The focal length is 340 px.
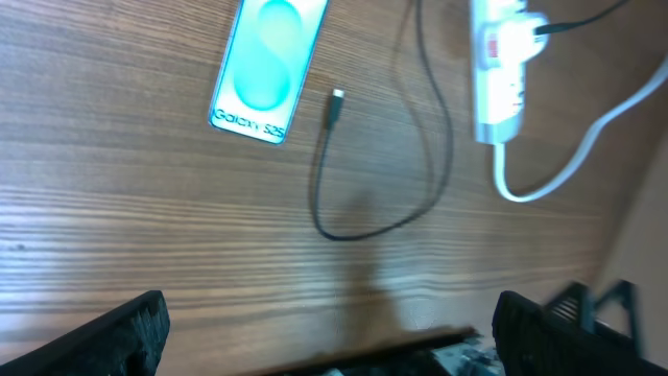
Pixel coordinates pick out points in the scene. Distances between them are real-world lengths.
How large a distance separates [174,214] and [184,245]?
1.32 inches

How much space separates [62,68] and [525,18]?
16.44 inches

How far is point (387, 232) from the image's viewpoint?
432 millimetres

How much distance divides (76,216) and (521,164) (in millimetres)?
549

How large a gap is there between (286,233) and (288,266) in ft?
0.139

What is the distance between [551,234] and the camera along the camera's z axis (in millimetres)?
613

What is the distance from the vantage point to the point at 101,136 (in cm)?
26.5

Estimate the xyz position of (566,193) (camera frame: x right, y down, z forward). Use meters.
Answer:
(0.407, 0.008, 0.589)

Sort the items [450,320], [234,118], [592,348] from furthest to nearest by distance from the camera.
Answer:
[450,320] > [234,118] > [592,348]

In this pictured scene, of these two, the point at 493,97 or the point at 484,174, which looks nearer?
the point at 493,97

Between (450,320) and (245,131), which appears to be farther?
(450,320)

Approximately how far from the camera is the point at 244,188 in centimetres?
33.0

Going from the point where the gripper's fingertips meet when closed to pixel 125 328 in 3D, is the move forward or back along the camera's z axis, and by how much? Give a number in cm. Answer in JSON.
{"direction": "back", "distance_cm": 1.9}

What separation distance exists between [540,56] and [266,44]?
1.236 ft

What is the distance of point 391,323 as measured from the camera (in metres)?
0.495

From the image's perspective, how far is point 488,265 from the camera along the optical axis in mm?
556

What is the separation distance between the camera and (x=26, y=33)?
22.7 cm

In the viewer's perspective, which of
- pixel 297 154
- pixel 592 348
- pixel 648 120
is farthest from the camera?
pixel 648 120

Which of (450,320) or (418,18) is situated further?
(450,320)

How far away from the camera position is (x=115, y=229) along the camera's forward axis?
11.45 inches

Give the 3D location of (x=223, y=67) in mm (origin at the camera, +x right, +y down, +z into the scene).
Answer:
(-93, -102, 284)

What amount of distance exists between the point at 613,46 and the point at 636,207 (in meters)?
0.392

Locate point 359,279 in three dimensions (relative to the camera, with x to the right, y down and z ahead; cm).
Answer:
(3.2, 11.7, 43.7)

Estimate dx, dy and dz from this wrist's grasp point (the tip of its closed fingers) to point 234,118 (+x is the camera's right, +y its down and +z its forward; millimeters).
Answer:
(-87, -96, 202)

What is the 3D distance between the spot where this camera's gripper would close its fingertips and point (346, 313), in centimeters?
37.6

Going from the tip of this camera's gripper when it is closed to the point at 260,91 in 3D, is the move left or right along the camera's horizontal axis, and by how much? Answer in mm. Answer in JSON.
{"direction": "left", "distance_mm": 65}

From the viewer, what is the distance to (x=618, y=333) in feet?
1.182
